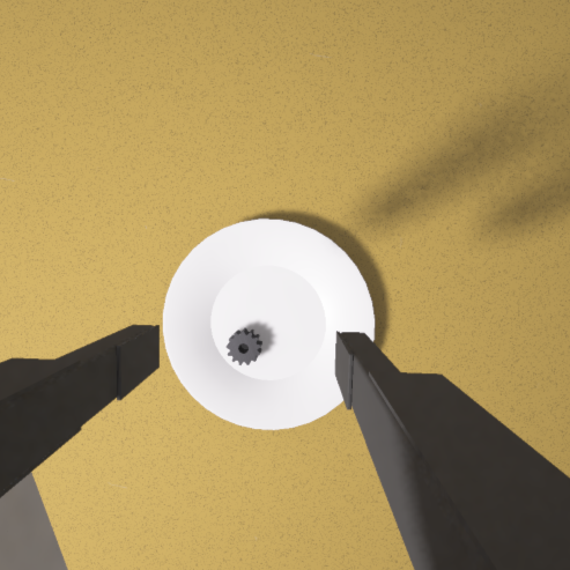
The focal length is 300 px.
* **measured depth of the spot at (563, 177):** 0.262 meters
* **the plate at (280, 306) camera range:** 0.282 meters
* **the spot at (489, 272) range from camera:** 0.273 meters
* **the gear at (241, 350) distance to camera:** 0.280 meters
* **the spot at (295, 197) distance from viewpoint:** 0.275 meters
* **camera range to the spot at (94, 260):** 0.292 meters
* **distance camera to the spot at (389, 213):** 0.272 meters
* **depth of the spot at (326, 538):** 0.307 meters
